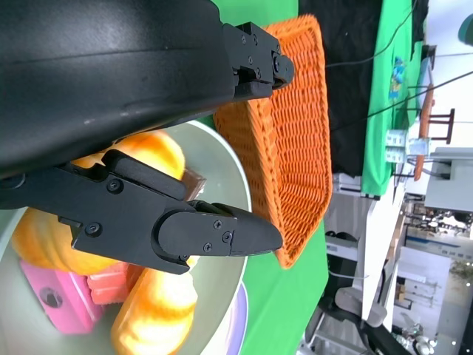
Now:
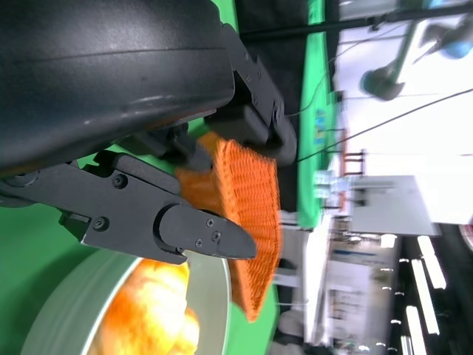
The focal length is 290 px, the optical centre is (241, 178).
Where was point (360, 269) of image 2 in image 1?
[438, 260]
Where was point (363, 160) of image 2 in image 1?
[450, 122]
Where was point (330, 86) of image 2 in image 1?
[418, 32]
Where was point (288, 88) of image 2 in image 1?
[361, 28]
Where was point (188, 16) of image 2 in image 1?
on the gripper
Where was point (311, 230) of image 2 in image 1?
[378, 198]
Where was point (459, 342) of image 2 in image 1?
out of view
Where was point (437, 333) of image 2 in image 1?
out of view
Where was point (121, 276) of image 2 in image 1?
hidden
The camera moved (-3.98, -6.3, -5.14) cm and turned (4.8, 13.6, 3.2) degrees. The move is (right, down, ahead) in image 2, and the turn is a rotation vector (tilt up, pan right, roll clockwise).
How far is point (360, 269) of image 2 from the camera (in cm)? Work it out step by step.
Same point in image 1: (438, 260)
Lens distortion: small
Corrected for the turn = (438, 260) rotated by (-4.8, -13.6, -3.2) degrees = (358, 267)
Disparity in x = 358 - 360 = -2 px, too small to triangulate
Estimated depth ~ 523.1 cm
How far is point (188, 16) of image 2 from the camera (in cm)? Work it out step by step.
Same point in image 1: it moves with the camera, so can't triangulate
Estimated depth ~ 7.5 cm
